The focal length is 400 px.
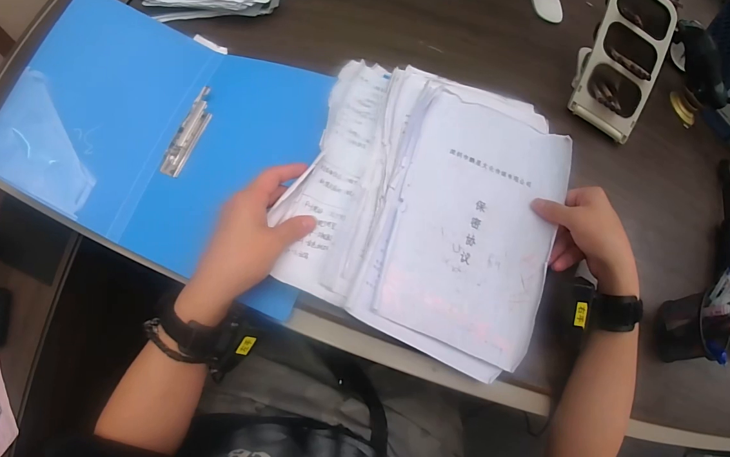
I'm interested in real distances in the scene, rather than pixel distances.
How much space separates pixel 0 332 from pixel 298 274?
611mm

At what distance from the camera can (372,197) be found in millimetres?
440

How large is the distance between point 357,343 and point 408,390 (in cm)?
18.4

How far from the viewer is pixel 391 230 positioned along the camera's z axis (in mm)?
421

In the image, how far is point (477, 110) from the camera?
490 mm

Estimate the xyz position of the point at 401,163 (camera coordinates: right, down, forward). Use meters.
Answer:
(0.044, -0.073, 0.454)

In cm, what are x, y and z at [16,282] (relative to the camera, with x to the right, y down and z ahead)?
(-61.3, 9.3, 50.5)

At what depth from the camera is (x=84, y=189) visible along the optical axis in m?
0.41

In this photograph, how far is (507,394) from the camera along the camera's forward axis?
0.40 meters

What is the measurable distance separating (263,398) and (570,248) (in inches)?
16.88

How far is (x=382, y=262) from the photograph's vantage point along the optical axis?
40.8 cm

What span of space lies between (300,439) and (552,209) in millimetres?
380

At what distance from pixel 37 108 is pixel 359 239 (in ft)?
1.51

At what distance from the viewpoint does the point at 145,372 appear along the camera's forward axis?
311mm

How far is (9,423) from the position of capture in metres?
0.43

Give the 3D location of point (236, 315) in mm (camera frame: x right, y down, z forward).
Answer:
(-121, 83, 361)

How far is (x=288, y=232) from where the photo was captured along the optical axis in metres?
0.38
